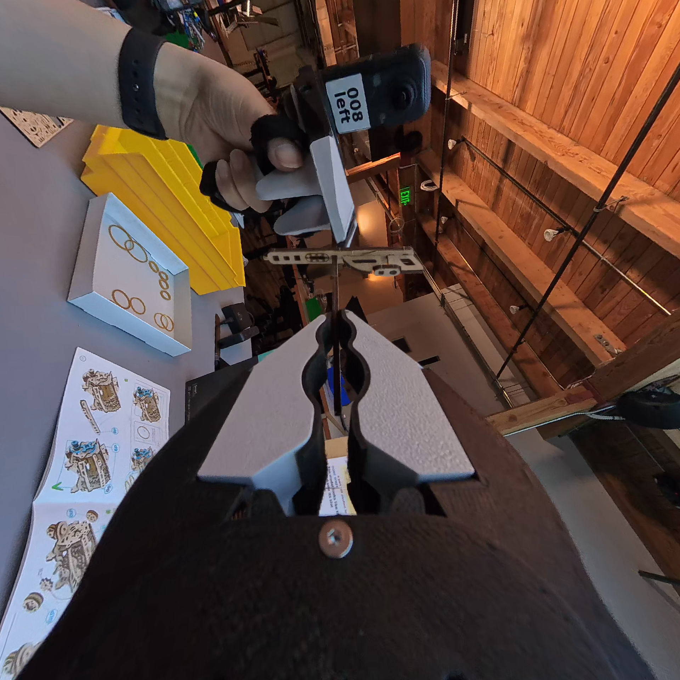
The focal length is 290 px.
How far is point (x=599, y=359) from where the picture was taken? 267.5 cm.
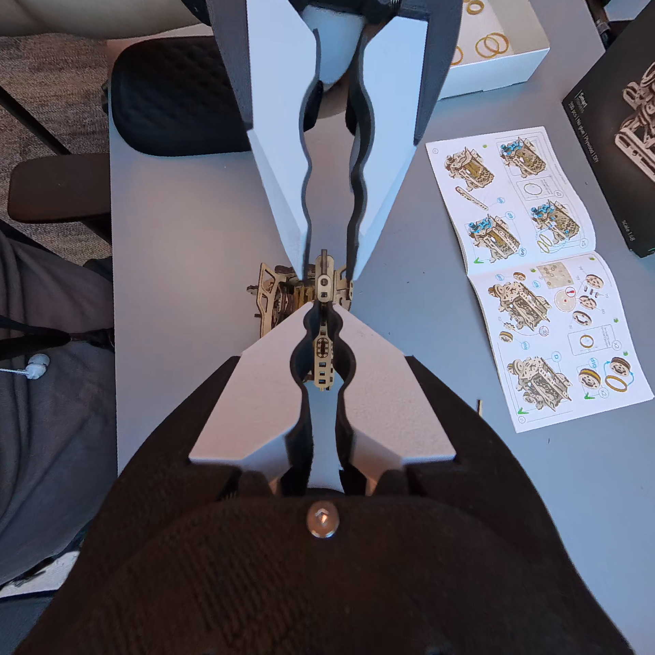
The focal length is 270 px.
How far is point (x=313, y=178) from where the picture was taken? 28.3 cm.
